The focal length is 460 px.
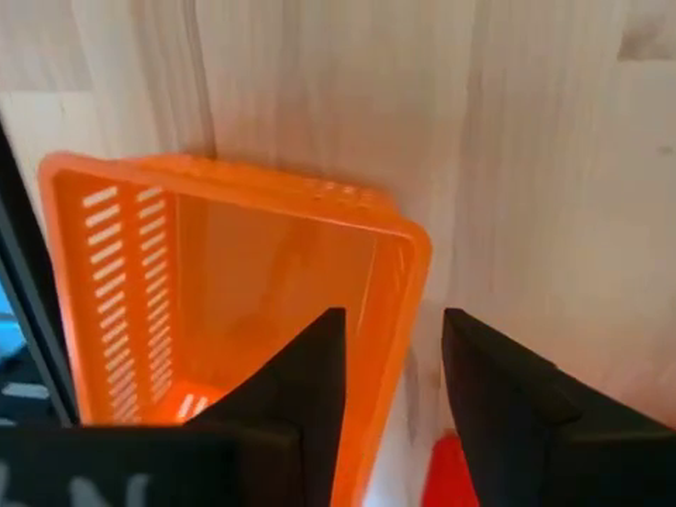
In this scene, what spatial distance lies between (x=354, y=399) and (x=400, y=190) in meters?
0.10

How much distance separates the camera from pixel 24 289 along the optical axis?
22.1cm

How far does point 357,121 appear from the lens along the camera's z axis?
0.17 metres

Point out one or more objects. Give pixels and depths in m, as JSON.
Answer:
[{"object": "orange basket", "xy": [224, 282], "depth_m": 0.211}]

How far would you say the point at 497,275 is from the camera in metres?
0.19

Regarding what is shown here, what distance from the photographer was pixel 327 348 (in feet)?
0.26

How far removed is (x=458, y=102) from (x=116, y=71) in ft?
0.43

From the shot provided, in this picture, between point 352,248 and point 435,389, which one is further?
point 435,389

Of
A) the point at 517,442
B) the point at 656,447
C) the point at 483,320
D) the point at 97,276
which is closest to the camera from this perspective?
the point at 656,447

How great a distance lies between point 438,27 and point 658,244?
12.0cm

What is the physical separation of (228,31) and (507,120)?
0.346 ft

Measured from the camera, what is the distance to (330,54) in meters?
0.16

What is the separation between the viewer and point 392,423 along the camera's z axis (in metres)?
0.24

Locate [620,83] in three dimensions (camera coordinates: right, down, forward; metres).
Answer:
(0.096, -0.058, 0.149)

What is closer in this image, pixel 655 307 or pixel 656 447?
pixel 656 447

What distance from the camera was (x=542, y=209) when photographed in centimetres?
17.4

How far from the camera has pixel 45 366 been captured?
244 millimetres

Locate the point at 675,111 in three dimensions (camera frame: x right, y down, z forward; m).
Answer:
(0.117, -0.049, 0.151)
